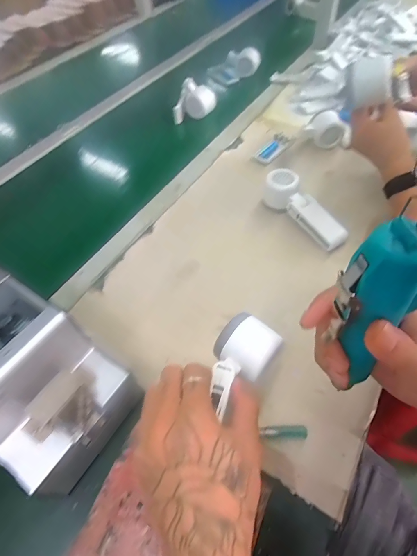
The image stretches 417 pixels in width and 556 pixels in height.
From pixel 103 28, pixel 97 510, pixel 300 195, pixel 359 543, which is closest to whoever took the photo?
pixel 97 510

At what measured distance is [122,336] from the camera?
0.433 metres

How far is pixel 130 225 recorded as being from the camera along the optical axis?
56.9cm

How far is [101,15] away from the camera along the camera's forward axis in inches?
44.06

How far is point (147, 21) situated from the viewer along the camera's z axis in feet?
3.735

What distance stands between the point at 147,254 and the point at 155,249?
0.048 feet

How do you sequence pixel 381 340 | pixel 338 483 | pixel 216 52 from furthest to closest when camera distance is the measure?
1. pixel 216 52
2. pixel 338 483
3. pixel 381 340

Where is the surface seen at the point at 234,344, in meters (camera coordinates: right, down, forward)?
(0.027, 0.066, 0.323)

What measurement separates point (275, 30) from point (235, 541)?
127.2 cm

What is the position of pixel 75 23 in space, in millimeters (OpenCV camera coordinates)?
(-446, -853, 1076)

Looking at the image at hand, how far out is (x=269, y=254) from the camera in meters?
0.502

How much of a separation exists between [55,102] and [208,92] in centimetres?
87.5

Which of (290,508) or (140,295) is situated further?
(140,295)

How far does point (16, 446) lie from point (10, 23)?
1.319 meters

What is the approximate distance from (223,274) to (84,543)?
34.3 centimetres

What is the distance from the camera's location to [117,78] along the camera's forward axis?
51.77 inches

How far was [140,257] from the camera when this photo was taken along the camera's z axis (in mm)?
503

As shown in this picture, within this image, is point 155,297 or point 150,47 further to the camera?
point 150,47

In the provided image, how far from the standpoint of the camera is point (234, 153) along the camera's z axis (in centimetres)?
63.9

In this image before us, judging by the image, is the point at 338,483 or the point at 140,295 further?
the point at 140,295

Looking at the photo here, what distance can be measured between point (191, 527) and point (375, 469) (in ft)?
1.228

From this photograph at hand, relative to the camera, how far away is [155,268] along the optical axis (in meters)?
0.495

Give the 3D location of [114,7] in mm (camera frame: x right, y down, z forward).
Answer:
(-334, -959, 1142)
